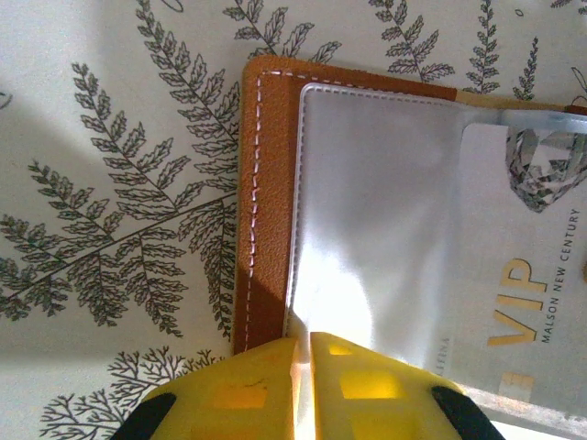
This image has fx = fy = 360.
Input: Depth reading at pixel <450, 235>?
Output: about 104 millimetres
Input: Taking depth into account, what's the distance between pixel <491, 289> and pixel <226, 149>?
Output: about 86 millimetres
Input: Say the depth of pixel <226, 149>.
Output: about 82 millimetres
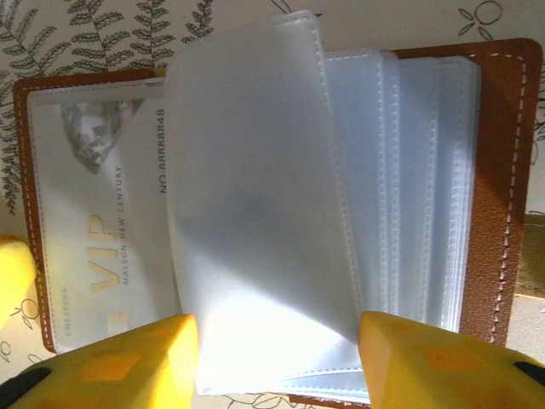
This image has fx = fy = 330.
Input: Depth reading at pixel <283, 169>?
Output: about 87 millimetres
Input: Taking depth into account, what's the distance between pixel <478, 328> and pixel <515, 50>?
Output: about 72 millimetres
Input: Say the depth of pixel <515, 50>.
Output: about 80 millimetres
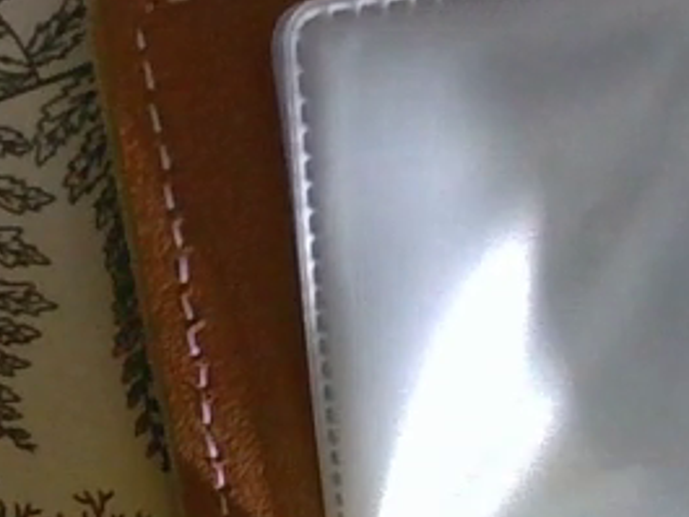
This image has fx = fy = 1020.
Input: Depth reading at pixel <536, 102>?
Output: about 89 millimetres
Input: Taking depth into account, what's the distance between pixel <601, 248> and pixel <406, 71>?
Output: about 27 millimetres
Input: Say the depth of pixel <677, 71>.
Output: about 95 millimetres
